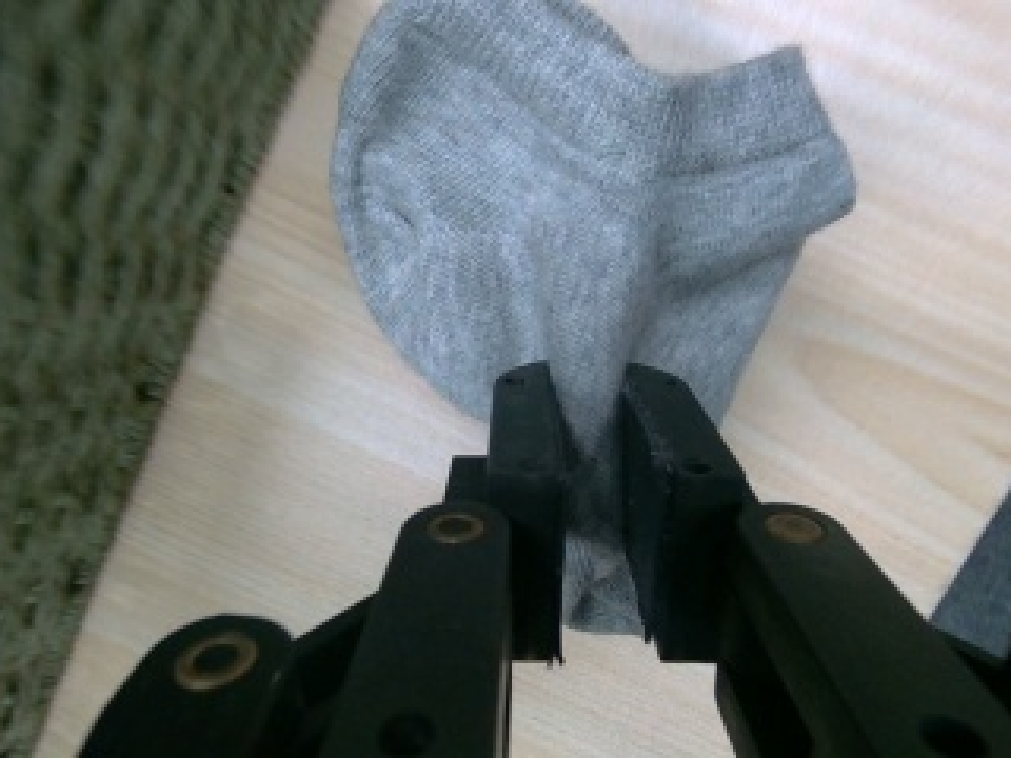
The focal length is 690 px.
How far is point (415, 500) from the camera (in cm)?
16.9
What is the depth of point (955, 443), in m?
0.155
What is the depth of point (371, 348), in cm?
16.3
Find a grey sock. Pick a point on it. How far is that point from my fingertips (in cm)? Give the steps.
Where the fingertips would meet: pixel (577, 418), depth ≈ 11.2 cm
Grey sock: pixel (630, 260), depth ≈ 9.4 cm
Forward = object depth − fingertip depth = 9.4 − 11.2 = -1.8 cm
Right of the fingertips ≈ 0.6 cm
Down from the fingertips ≈ -2.3 cm
Distance = √(forward² + right² + down²) = √((-1.8)² + 0.6² + (-2.3)²) = 3.0 cm
